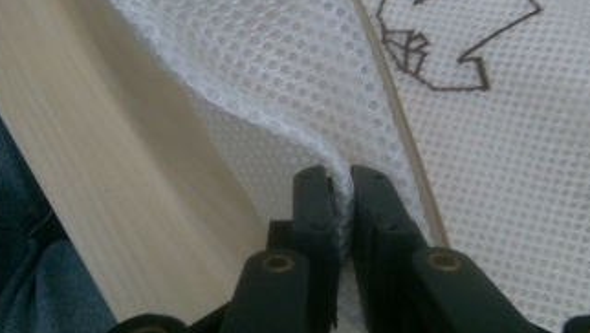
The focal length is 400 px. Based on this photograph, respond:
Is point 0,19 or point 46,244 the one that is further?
point 46,244

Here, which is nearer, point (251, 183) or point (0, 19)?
point (251, 183)

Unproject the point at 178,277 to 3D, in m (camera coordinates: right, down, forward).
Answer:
(-0.042, 0.041, 0.145)

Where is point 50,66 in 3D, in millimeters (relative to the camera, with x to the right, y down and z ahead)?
(-103, -42, 169)

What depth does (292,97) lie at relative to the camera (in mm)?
105

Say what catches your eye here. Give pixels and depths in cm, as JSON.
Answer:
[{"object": "arrow", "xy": [440, 35], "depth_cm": 16.5}]

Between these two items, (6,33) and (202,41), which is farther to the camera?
(6,33)

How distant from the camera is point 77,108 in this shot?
163 mm

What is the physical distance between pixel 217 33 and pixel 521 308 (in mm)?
128

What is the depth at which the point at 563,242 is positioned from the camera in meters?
0.134

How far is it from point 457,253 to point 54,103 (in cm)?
16.4

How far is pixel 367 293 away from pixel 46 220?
230 mm

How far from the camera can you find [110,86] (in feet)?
0.542

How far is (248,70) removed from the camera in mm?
106

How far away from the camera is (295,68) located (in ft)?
0.343

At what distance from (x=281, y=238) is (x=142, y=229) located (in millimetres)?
87

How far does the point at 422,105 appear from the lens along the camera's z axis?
0.157m

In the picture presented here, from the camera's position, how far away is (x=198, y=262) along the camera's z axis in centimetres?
14.6
